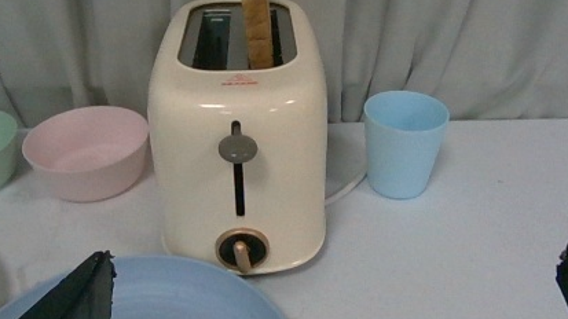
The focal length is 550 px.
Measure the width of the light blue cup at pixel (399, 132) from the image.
0.066 m
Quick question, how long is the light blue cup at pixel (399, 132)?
0.103 m
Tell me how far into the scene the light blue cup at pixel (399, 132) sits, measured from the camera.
0.473 m
